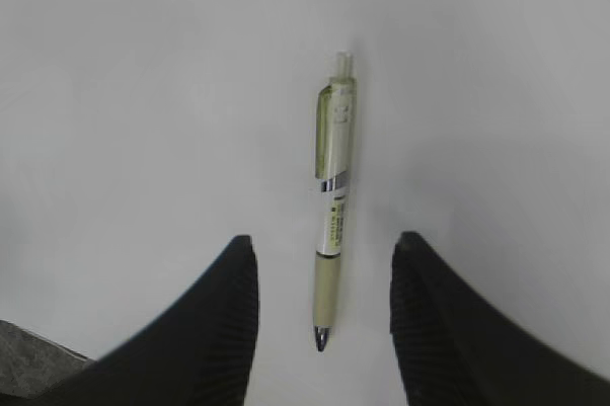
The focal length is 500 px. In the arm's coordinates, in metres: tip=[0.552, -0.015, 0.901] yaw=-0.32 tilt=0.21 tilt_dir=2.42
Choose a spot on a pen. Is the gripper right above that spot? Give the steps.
Pen: at (336, 101)
Going straight down, the gripper lands at: (364, 119)
Error right in the picture ≈ -0.012 m
Error up in the picture ≈ 0.010 m
Picture right, in the arm's axes = (cos(yaw), sin(yaw)) = (cos(-0.32), sin(-0.32)) = (0.949, -0.315)
Picture up, in the arm's axes = (-sin(yaw), cos(yaw)) = (0.315, 0.949)
Move = error right · picture right + error up · picture up = -0.012 · (0.949, -0.315) + 0.010 · (0.315, 0.949) = (-0.008, 0.013) m
New position = tip + move = (0.552, -0.015) + (-0.008, 0.013) = (0.544, -0.002) m
Length of the move = √((-0.008)² + 0.013²) = 0.015 m
Lined up (within 0.02 m)? 0.015 < 0.02, so yes
